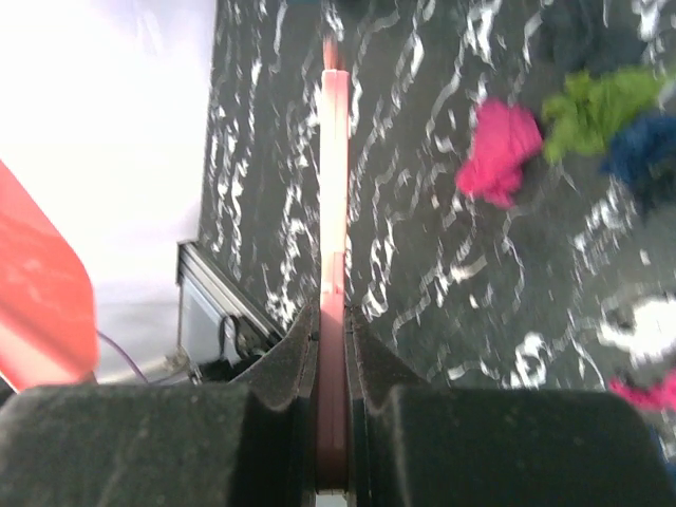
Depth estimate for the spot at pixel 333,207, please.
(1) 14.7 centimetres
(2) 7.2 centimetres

(1) 14.7 centimetres

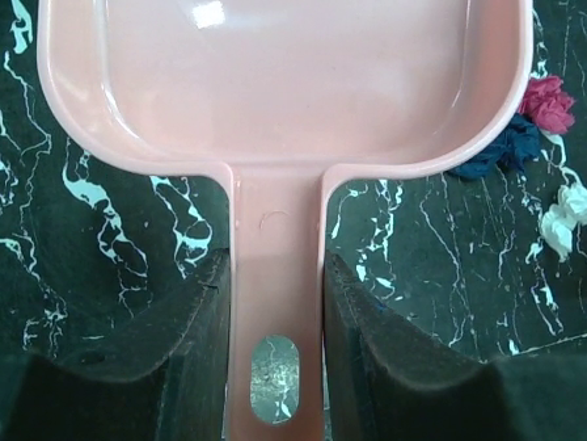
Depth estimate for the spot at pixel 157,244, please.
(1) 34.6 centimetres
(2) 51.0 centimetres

(1) 34.6 centimetres

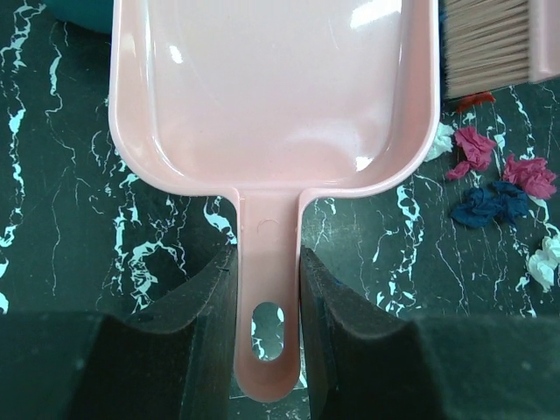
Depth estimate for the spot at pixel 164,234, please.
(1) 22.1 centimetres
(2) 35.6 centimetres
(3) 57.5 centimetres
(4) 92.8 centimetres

(2) 35.6 centimetres

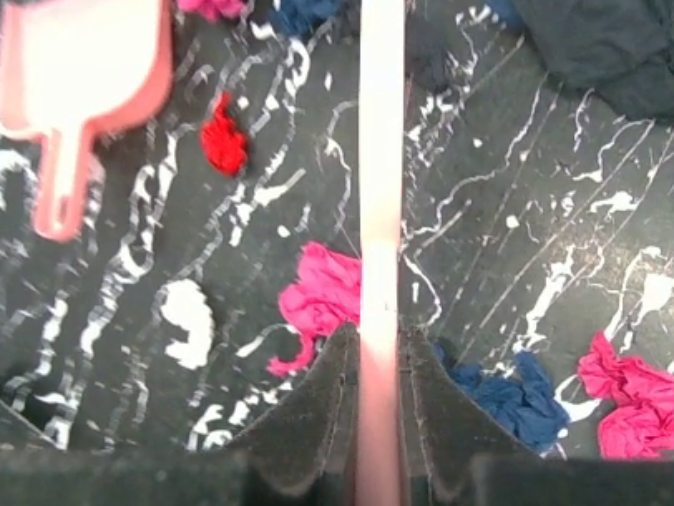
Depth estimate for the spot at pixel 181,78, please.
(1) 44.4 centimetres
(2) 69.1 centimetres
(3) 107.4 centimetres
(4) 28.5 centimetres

(1) 44.4 centimetres

